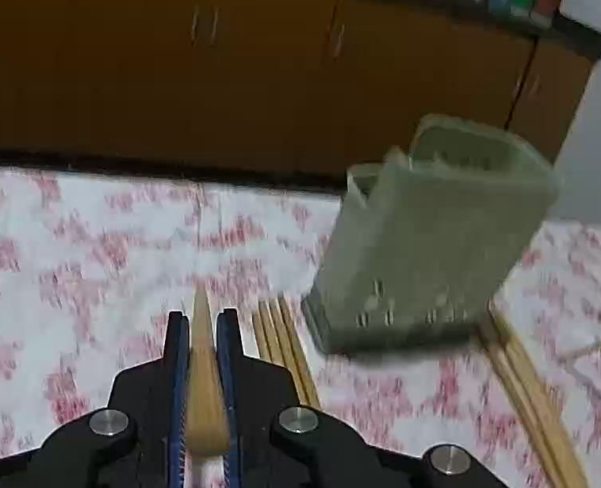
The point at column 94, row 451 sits 68 millimeters from the camera.
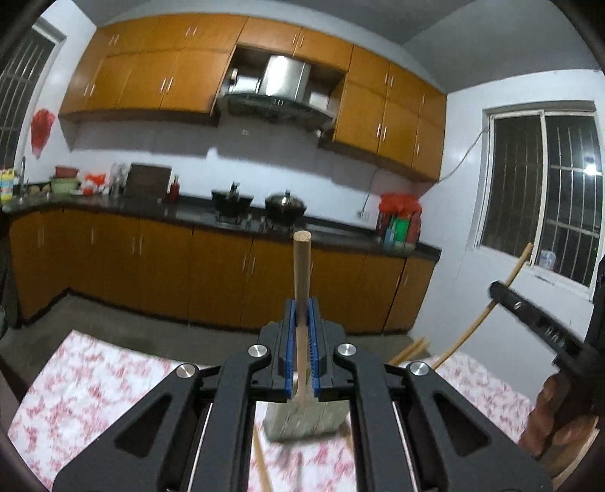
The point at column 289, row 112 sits 1500 millimeters from the camera.
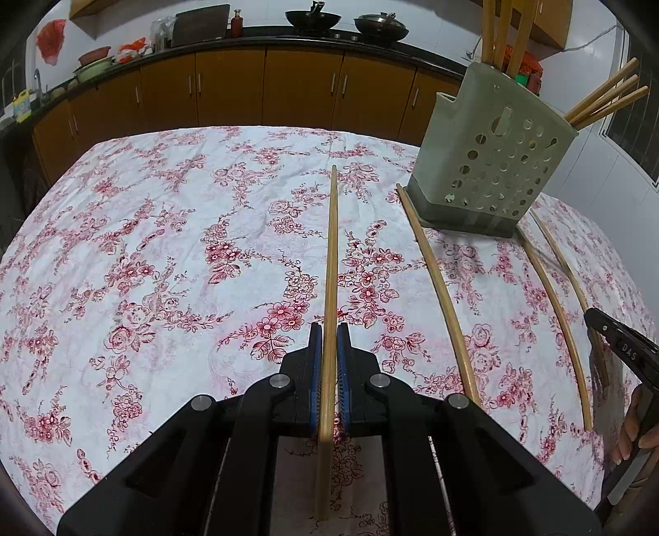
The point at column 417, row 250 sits 187 millimeters from the camera.
